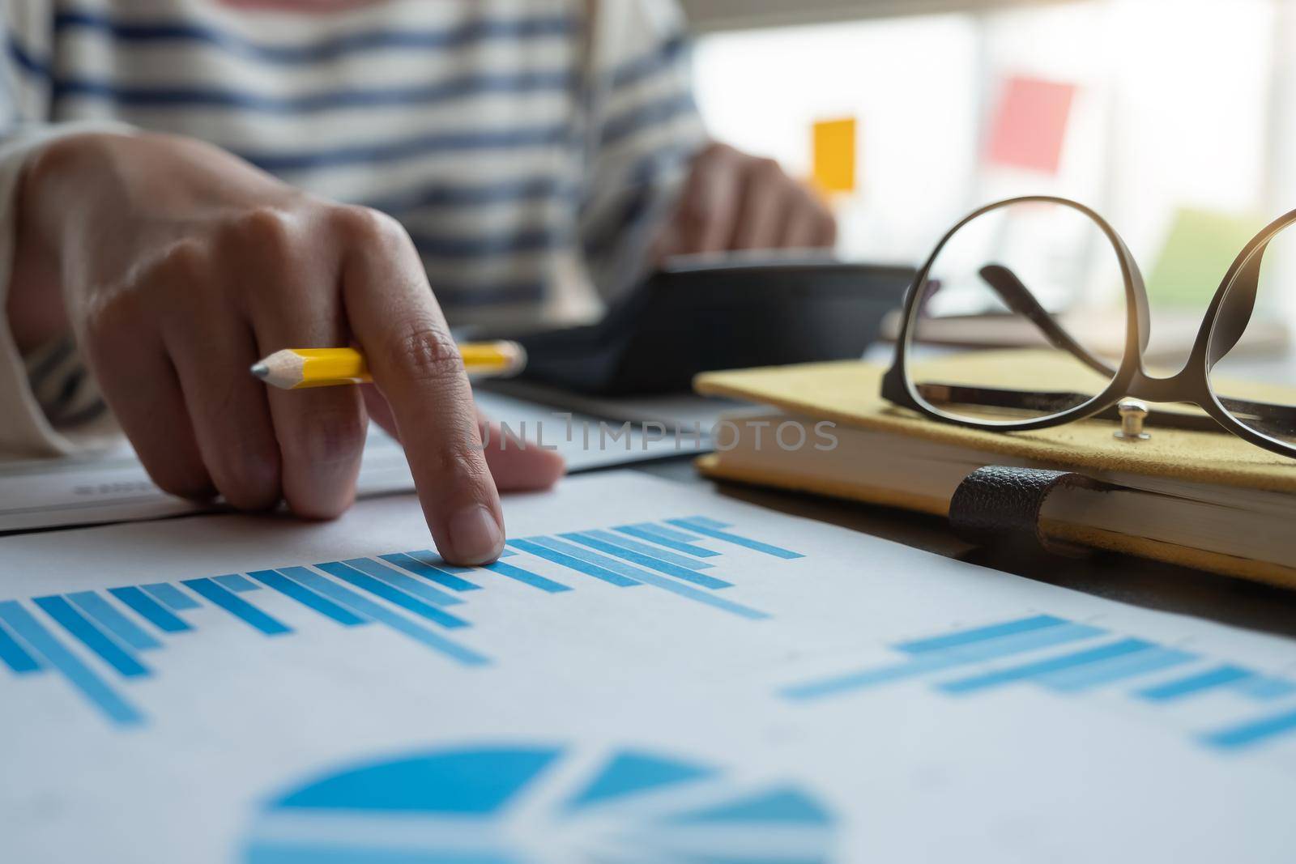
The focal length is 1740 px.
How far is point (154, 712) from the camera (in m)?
0.320
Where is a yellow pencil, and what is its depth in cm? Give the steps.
Position in the image: (358, 369)
Endpoints: (252, 372), (524, 356)
Size in the image = √((524 − 252)² + (372 − 356)²) = 272 px
Real size ≈ 6.6 cm
Distance = focal length × real size ÷ size in the image = 1740 × 6.6 ÷ 272 = 42.2 cm
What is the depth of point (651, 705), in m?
0.322
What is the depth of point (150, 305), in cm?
44.5
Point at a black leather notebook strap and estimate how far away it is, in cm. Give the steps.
Position in the image: (1011, 507)
Endpoints: (950, 512), (1105, 487)
Size in the image = √((1105 − 950)² + (512 − 487)²) = 157 px
Real size ≈ 3.6 cm
Distance = focal length × real size ÷ size in the image = 1740 × 3.6 ÷ 157 = 39.9 cm
